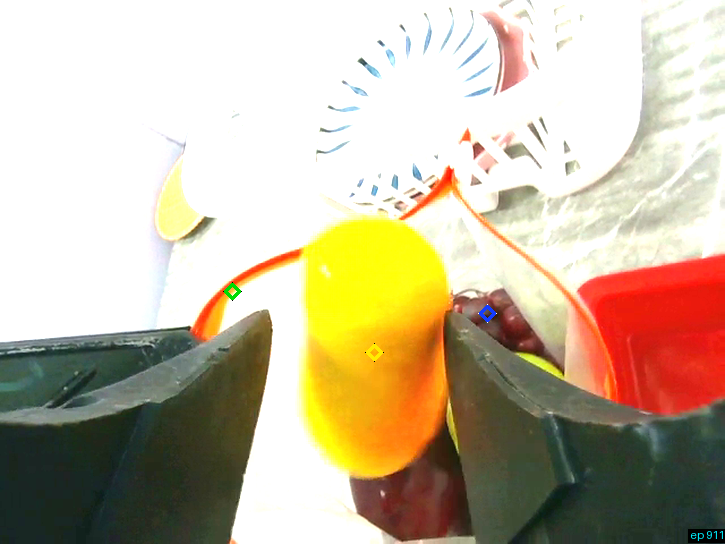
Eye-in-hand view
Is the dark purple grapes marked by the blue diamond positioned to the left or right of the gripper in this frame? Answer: right
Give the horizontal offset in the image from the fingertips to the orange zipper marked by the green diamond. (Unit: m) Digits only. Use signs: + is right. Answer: -0.048
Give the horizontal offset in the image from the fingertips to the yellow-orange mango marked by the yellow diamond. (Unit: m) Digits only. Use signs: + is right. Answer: 0.006
